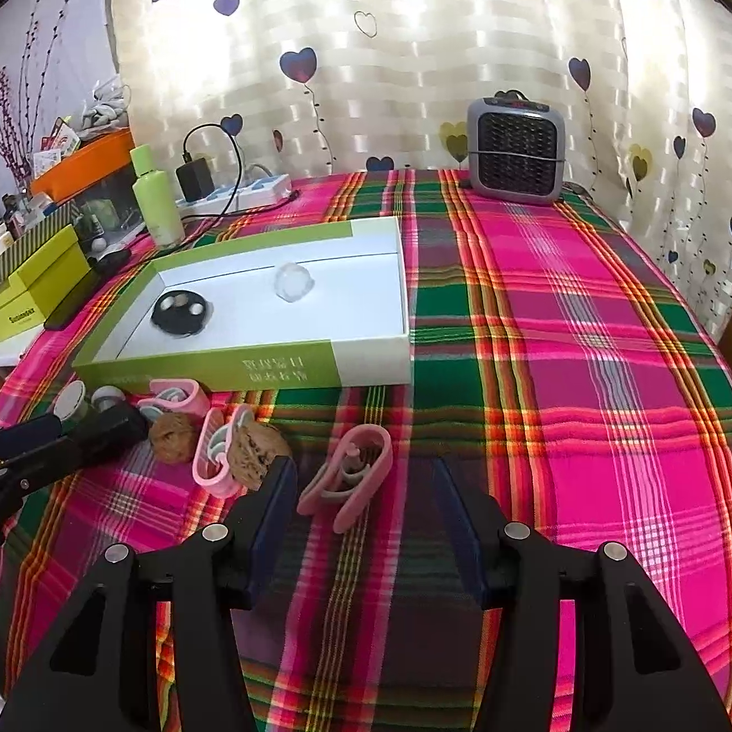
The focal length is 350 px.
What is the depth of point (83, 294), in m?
0.34
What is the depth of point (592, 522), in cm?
11.9
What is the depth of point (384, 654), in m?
0.10
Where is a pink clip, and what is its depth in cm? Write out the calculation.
Pixel: (343, 468)
Edges: (327, 460), (373, 494)
Size in the image = √((373 - 327)² + (494 - 460)²) = 57 px
Actual size ≈ 2.4 cm
Distance = focal length · actual size / size in the image = 350 · 2.4 / 57 = 14.7 cm
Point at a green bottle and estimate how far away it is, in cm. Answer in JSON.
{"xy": [156, 201], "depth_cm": 34.7}
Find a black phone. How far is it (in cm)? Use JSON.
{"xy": [112, 263], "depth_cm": 37.5}
